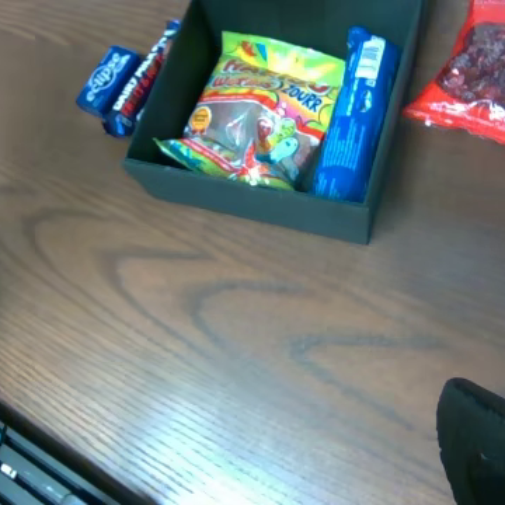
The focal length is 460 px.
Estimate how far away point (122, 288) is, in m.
0.426
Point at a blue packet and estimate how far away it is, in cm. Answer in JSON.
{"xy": [119, 63], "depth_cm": 48.6}
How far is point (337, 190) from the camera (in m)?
0.350
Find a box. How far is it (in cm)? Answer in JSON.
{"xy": [309, 23], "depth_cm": 40.1}
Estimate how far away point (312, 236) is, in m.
0.388
